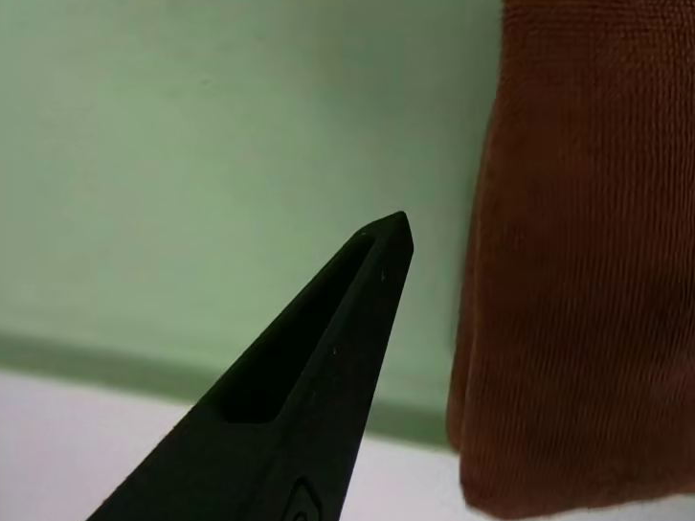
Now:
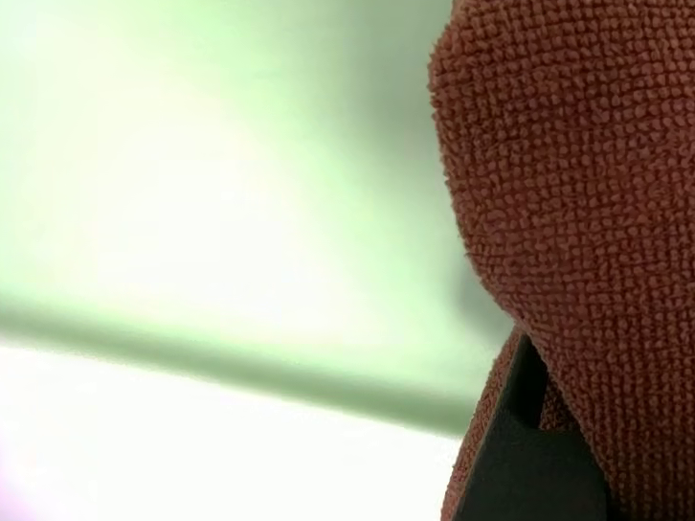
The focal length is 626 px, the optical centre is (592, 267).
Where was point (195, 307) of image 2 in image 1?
[100, 324]
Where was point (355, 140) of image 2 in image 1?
[253, 158]
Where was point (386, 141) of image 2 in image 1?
[281, 159]
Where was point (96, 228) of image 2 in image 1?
out of view
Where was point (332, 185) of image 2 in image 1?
[232, 201]
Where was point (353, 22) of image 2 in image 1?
[249, 52]
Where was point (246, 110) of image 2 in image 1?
[149, 133]
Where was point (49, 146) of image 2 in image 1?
out of view
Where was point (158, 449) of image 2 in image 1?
[59, 474]
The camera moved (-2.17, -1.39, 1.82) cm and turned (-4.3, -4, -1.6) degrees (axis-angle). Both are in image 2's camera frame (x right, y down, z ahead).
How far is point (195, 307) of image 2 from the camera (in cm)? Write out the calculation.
Match in image 1: (100, 324)
Lens distortion: too large to triangulate
Depth by eye: about 19.6 cm
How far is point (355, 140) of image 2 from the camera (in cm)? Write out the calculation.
Match in image 1: (253, 158)
Lens distortion: small
Without the rotation = (253, 158) rotated by (4.3, 4, 1.6) degrees = (306, 105)
Parallax in x = 306 - 355 = -49 px
Pixels from centre = 306 - 592 = -286 px
Depth = (focal length * move right - pixels from centre * move ahead) / parallax = (626 * (-2.17) - (-286) * 1.82) / (-49) = (-1358.42 - (-520.52)) / (-49) = -837.9 / (-49) = 17.1 cm
